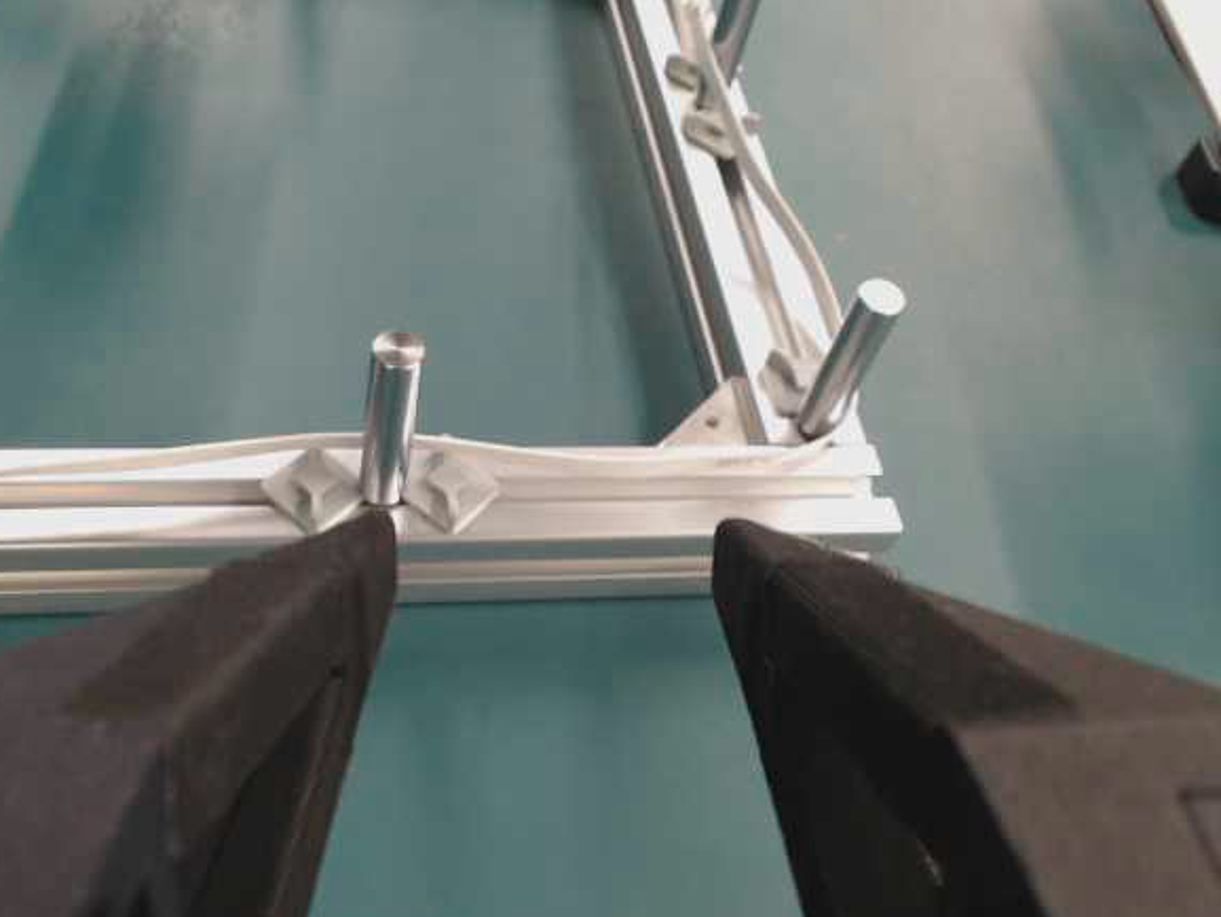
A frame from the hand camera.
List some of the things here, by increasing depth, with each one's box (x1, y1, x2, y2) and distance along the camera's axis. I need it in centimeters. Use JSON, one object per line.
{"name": "silver metal peg", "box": [359, 332, 425, 507], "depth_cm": 29.7}
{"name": "silver metal peg", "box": [794, 279, 906, 439], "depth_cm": 33.2}
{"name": "white cable", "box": [678, 0, 843, 336], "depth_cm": 49.4}
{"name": "black plastic part", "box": [1177, 142, 1221, 224], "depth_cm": 52.9}

